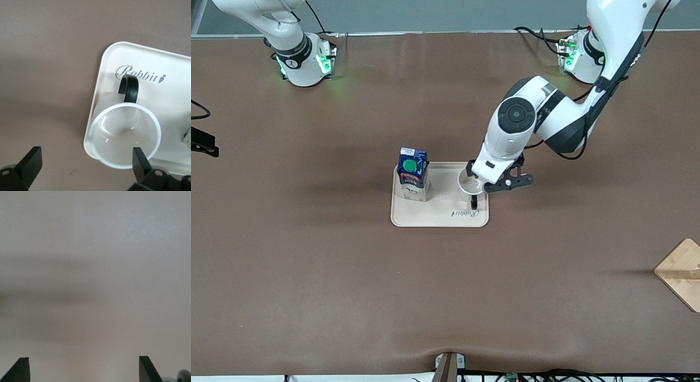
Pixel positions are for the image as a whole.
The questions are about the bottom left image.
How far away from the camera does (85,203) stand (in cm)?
49.8

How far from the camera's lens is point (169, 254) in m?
0.52

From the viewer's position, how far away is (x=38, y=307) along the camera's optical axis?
569 mm

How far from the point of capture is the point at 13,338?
59.6cm

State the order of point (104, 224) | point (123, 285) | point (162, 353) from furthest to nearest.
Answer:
point (162, 353)
point (123, 285)
point (104, 224)

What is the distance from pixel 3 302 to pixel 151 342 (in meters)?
0.48

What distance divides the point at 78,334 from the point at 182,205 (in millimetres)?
472

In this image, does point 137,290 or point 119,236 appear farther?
point 137,290

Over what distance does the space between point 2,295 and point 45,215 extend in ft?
0.89

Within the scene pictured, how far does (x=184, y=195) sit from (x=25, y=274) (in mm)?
484

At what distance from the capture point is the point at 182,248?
0.52 metres

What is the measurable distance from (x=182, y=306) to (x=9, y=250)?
532mm

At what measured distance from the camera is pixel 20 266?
542 millimetres

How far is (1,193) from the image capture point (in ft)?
1.64

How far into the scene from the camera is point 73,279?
545mm

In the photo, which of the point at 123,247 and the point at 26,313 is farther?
the point at 26,313

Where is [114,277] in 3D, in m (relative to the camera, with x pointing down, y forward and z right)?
(-0.025, 0.541, 0.054)

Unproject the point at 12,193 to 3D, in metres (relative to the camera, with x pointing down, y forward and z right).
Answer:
(-0.248, 0.498, -0.220)

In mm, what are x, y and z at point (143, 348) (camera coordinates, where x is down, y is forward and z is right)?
(200, 590, 154)

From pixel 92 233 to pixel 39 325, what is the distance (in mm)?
325

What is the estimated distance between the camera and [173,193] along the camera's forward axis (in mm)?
485

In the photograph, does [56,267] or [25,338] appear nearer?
[56,267]

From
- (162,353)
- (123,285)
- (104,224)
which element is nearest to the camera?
(104,224)
